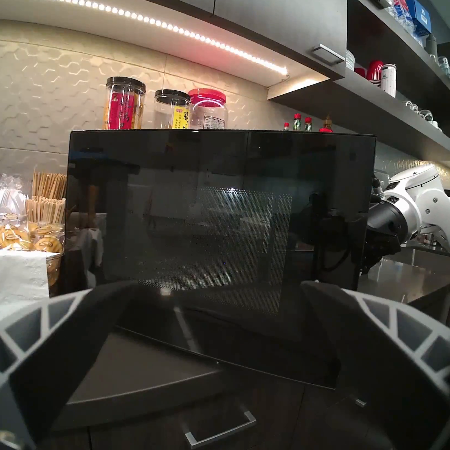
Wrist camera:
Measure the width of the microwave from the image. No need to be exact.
297 millimeters
